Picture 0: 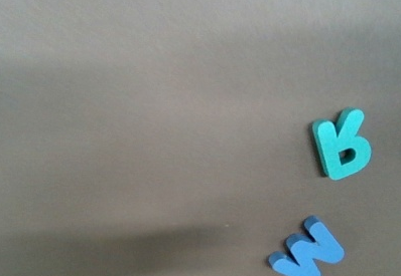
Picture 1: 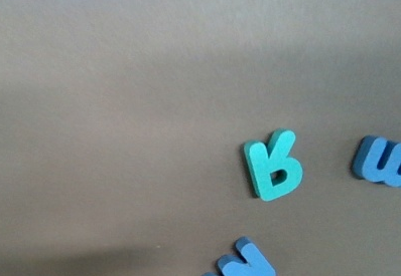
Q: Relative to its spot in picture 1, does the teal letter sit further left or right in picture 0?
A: right
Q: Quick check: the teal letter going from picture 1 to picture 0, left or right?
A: right
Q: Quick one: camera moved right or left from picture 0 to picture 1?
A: right
